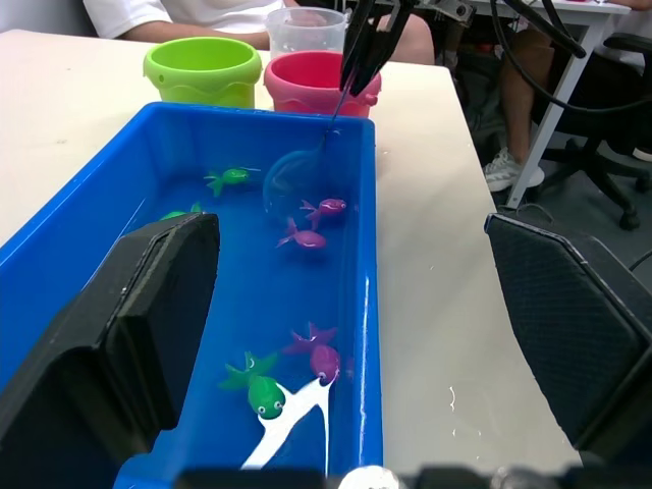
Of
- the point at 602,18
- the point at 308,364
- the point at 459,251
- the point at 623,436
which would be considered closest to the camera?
the point at 623,436

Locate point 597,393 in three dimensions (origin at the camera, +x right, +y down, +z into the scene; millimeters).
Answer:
(44, 24, 63)

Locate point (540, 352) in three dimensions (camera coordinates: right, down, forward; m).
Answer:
(0.042, 0.021, 0.077)

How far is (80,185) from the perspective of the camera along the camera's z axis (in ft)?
0.82

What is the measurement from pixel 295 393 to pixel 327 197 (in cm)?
18.3

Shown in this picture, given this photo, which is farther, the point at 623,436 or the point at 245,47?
the point at 245,47

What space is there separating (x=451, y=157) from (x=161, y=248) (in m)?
0.43

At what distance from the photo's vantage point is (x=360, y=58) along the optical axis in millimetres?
321

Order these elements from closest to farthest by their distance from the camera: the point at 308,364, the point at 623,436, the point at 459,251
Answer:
the point at 623,436 < the point at 308,364 < the point at 459,251

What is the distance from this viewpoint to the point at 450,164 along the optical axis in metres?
0.44

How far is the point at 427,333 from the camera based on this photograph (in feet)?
0.86

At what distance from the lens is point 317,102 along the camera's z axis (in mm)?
337

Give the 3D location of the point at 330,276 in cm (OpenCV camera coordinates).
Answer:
(0.4, 2.4, 28.5)

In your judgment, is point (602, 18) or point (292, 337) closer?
point (292, 337)

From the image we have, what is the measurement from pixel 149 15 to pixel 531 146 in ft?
3.95

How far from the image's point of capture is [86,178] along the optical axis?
10.00 inches

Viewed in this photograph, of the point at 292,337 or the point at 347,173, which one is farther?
the point at 347,173

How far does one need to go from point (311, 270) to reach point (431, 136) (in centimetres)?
28.3

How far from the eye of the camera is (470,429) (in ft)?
0.72

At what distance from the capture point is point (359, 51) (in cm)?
31.9

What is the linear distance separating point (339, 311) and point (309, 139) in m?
0.15

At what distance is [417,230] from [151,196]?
0.23 metres

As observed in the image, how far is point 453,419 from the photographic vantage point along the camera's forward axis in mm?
223
